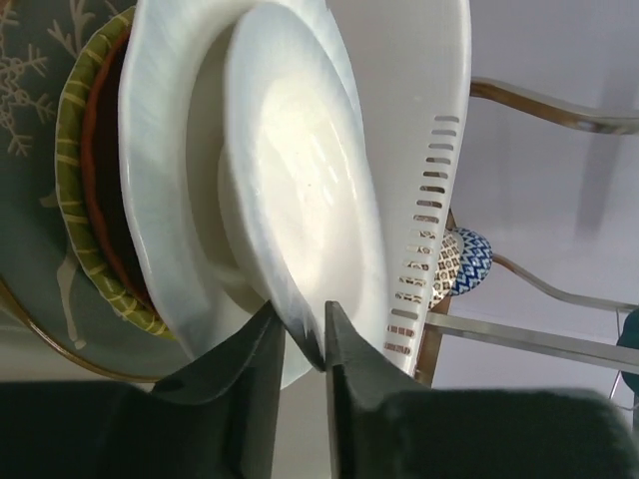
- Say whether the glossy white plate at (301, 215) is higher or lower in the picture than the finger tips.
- Higher.
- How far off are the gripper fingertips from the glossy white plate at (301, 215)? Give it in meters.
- 0.05 m.
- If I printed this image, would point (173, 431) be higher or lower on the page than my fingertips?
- Lower.
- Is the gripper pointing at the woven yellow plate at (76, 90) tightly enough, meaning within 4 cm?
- No.
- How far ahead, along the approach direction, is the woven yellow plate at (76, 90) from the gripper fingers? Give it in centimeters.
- 6 cm.
